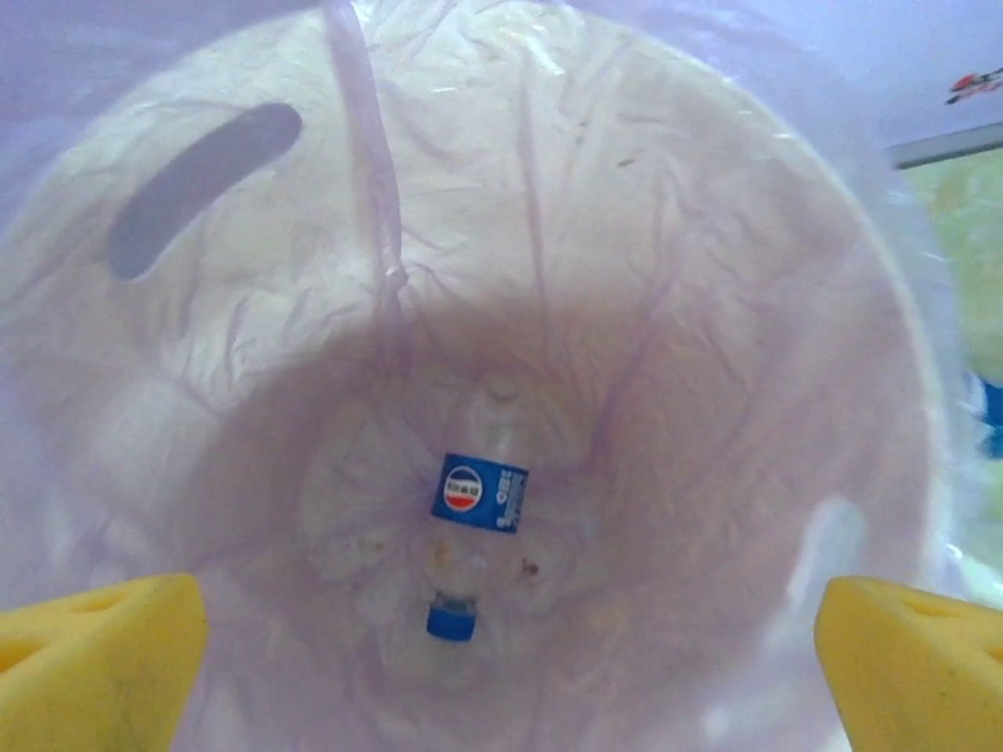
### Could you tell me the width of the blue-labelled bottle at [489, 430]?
About 5.8 cm, judging by the image.

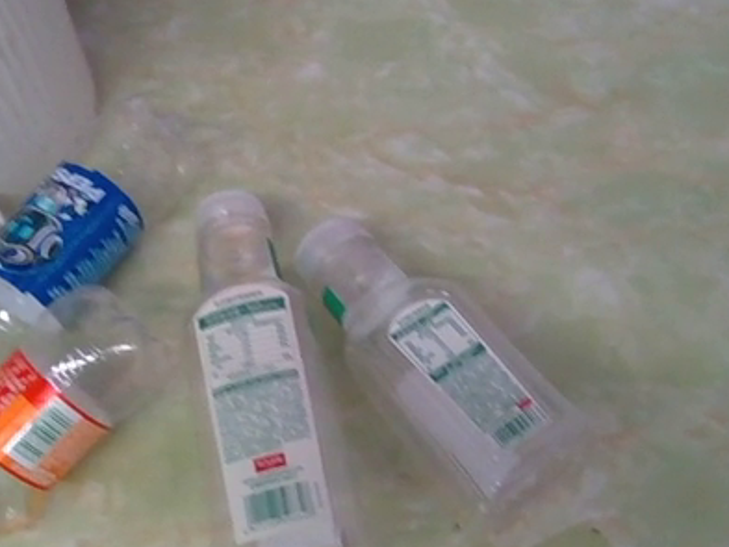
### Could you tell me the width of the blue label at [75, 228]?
About 7.4 cm, judging by the image.

